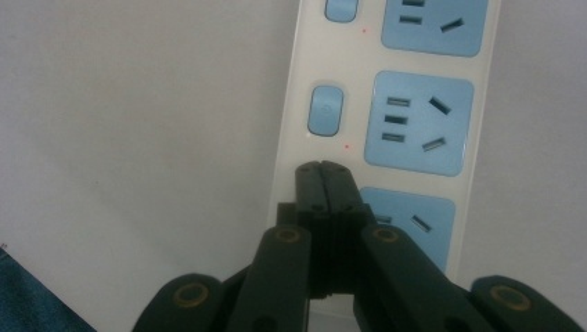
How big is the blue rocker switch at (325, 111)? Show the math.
Physical size ≈ 1.8 cm
Edges: (322, 134), (329, 86)
Size in pixels = √((329 − 322)² + (134 − 86)²) = 49 px
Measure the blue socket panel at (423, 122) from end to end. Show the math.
Physical size ≈ 3.4 cm
Edges: (369, 114), (468, 129)
Size in pixels = √((468 − 369)² + (129 − 114)²) = 100 px
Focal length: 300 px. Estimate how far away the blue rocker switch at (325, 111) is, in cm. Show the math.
Depth = focal length × physical size / size in pixels = 300 × 1.8 / 49 = 11.0 cm
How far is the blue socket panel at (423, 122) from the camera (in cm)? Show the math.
Depth = focal length × physical size / size in pixels = 300 × 3.4 / 100 = 10.2 cm
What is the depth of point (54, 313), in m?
0.153
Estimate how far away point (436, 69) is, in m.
0.105
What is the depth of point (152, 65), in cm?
14.5
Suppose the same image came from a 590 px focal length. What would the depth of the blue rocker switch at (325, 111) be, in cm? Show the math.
Depth = focal length × physical size / size in pixels = 590 × 1.8 / 49 = 21.7 cm
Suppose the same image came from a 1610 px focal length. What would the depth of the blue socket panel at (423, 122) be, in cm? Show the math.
Depth = focal length × physical size / size in pixels = 1610 × 3.4 / 100 = 54.7 cm
